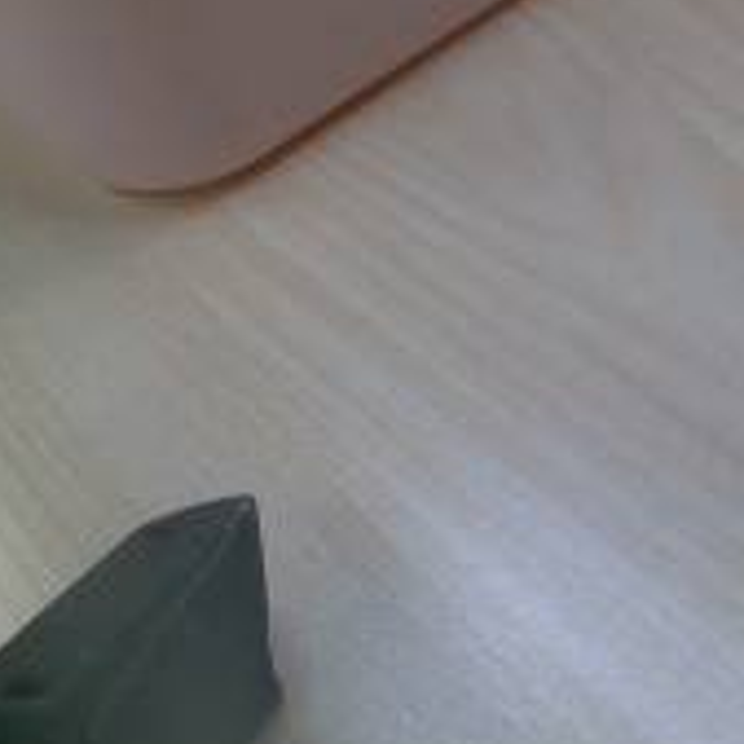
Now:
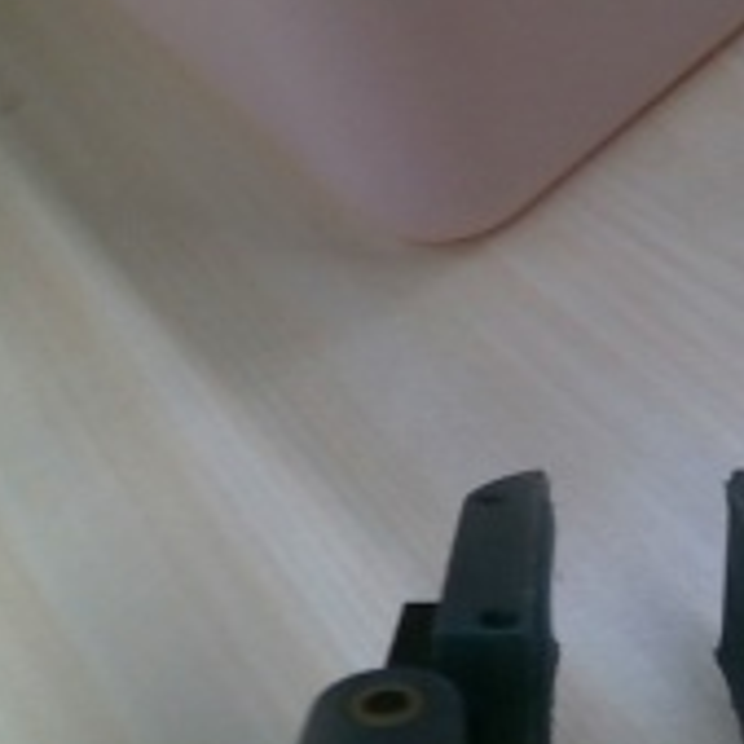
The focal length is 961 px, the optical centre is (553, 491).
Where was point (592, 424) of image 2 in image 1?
[331, 398]
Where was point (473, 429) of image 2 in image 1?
[181, 405]
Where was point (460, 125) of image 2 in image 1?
[160, 25]
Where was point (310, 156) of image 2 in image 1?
[0, 90]
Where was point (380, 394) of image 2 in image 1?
[67, 365]
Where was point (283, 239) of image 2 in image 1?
out of view
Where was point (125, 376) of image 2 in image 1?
out of view
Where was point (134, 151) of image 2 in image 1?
out of view
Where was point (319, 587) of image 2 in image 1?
out of view
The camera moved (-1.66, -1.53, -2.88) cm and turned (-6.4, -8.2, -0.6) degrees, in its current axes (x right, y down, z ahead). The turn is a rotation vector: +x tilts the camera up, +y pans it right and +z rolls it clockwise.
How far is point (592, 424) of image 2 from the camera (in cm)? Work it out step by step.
Same point in image 1: (331, 398)
Lens distortion: small
Corrected for the turn = (331, 398) rotated by (6.4, 8.2, 0.6) degrees = (471, 290)
Parallax in y = 290 - 424 = -134 px
Pixels from centre = 290 - 491 = -201 px
Depth = (focal length * move down - pixels from centre * move ahead) / parallax = (961 * (-1.53) - (-201) * (-2.88)) / (-134) = (-1470.33 - 578.88) / (-134) = -2049.21 / (-134) = 15.3 cm
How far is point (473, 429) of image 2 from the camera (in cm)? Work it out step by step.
Same point in image 1: (181, 405)
Lens distortion: small
Corrected for the turn = (181, 405) rotated by (6.4, 8.2, 0.6) degrees = (329, 298)
Parallax in x = 329 - 473 = -144 px
Pixels from centre = 329 - 553 = -224 px
Depth = (focal length * move right - pixels from centre * move ahead) / parallax = (961 * (-1.66) - (-224) * (-2.88)) / (-144) = (-1595.26 - 645.12) / (-144) = -2240.38 / (-144) = 15.6 cm
